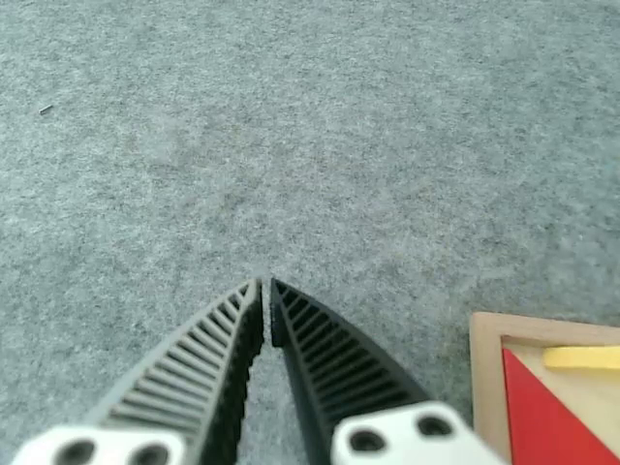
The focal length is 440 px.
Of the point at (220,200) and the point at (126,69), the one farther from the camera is the point at (126,69).
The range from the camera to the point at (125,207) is 22.9 cm.
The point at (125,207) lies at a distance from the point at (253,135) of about 8.2 cm.
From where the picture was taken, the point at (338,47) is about 29.8 cm away.
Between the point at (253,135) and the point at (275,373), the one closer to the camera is the point at (275,373).
